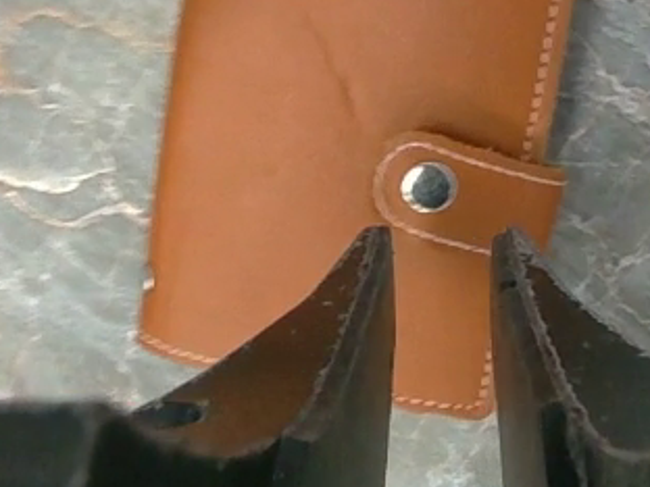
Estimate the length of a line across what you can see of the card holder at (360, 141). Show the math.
Real size ≈ 8.3 cm
Opposite edges: (167, 112), (560, 173)
Apparent size = √((560 - 167)² + (173 - 112)²) = 398 px
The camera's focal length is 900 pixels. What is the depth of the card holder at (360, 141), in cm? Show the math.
Distance = focal length · real size / apparent size = 900 · 8.3 / 398 = 18.8 cm
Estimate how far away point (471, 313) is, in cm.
18.5
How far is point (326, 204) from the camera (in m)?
0.19
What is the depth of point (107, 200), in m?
0.20
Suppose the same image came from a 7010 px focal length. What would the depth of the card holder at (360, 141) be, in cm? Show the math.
Distance = focal length · real size / apparent size = 7010 · 8.3 / 398 = 146.2 cm
